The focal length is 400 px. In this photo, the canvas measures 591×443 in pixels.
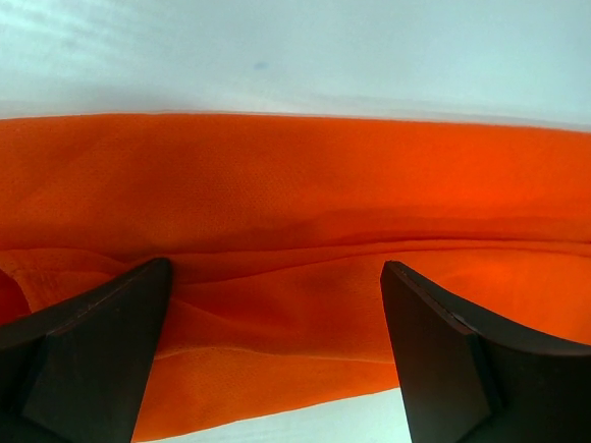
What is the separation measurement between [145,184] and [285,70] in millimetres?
66

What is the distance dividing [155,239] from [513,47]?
18.7 cm

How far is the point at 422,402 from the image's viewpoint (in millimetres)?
104

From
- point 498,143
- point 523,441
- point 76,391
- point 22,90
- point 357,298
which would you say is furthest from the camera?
point 498,143

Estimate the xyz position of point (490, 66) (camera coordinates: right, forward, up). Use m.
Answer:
(0.093, 0.190, 0.074)

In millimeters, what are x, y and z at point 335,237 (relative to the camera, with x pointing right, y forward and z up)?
(17, 170, -7)

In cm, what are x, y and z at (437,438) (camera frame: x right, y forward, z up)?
(3.4, 9.4, -5.1)

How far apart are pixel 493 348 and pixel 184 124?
111 mm

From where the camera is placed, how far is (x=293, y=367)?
17.2 centimetres

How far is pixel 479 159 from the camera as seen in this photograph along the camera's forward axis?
192 mm

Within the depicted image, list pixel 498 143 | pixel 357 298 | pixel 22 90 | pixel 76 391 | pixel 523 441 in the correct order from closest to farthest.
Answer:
pixel 523 441 < pixel 76 391 < pixel 22 90 < pixel 357 298 < pixel 498 143

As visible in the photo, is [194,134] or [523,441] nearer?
[523,441]

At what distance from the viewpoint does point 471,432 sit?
77 mm

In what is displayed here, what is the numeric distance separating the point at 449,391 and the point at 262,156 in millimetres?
96

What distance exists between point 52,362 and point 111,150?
0.072m

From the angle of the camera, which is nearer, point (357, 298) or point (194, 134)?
point (194, 134)

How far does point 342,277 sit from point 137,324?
0.085m

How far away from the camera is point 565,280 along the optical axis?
0.236 metres

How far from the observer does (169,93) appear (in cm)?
13.4

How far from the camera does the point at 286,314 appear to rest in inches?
6.37

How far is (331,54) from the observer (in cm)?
15.4

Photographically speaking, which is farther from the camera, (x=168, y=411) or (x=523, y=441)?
(x=168, y=411)

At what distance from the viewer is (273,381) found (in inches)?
6.69
